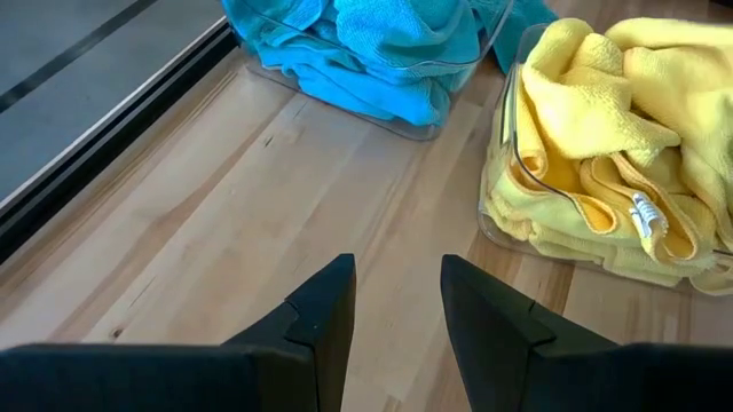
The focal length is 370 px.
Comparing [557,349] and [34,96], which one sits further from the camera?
[34,96]

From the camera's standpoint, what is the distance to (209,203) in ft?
1.056

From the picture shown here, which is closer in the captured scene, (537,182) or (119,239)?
(537,182)

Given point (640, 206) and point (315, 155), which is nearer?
point (640, 206)

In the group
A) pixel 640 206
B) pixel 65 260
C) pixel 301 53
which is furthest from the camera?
pixel 301 53

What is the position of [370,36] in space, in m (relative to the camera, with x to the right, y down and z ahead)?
(0.001, -0.135, 0.286)

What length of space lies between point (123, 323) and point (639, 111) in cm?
40.9

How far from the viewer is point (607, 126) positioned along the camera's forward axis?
0.239 metres

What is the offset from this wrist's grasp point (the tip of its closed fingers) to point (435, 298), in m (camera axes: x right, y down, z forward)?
(0.043, 0.052, 0.188)

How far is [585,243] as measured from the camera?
29.9 cm

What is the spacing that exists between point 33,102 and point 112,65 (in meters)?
0.310

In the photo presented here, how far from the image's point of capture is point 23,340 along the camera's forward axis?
10.20 inches

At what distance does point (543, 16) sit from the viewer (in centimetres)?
44.2

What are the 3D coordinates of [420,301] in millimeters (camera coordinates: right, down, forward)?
(41, 73, 295)

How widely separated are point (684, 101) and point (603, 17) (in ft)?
1.038

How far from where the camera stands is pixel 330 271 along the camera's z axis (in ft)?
0.299

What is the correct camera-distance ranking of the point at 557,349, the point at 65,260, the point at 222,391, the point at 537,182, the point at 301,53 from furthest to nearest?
the point at 301,53, the point at 65,260, the point at 537,182, the point at 557,349, the point at 222,391

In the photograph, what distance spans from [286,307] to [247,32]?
36.4 centimetres

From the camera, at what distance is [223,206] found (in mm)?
322

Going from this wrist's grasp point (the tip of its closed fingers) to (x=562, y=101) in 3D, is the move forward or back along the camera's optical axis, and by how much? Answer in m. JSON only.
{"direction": "forward", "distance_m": 0.135}

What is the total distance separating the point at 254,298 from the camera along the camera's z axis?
286 millimetres

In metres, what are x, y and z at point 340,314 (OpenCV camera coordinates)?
(-0.006, 0.022, 0.078)

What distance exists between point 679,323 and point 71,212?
1.687 ft

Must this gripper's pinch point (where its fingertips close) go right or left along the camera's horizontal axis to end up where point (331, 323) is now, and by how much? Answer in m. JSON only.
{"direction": "left", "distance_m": 0.017}

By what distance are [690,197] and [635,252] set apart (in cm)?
6.4

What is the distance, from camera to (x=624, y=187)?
0.246m

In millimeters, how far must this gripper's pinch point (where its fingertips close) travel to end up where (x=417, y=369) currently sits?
190
